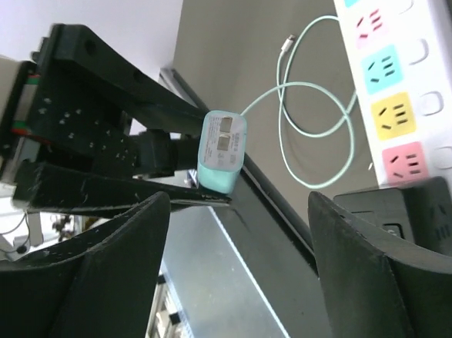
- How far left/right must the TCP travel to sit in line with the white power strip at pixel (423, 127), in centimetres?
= 13.9 to the right
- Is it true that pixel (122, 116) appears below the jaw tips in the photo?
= no
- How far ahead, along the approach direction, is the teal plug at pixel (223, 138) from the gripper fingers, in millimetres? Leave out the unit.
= 46
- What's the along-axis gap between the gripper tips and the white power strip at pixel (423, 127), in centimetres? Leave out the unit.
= 8.3
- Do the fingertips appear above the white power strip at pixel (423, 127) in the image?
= no
